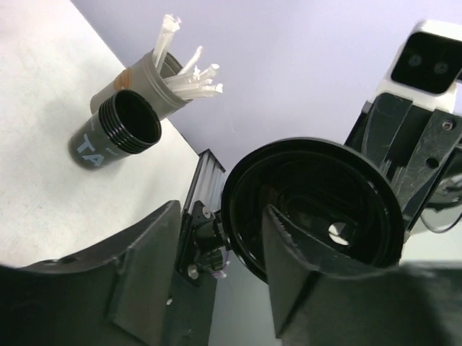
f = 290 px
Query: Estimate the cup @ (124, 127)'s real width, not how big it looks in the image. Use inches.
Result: 2.9
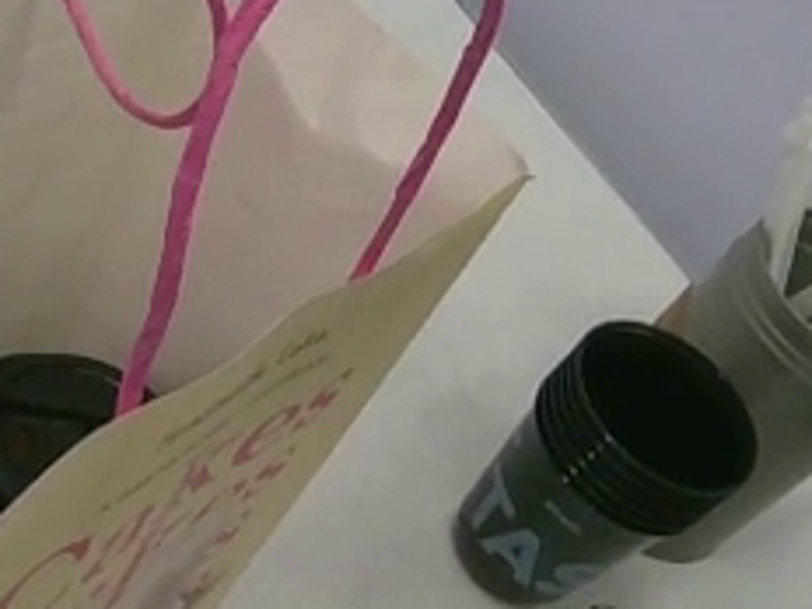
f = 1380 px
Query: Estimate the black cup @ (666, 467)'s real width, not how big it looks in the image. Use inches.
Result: 2.8
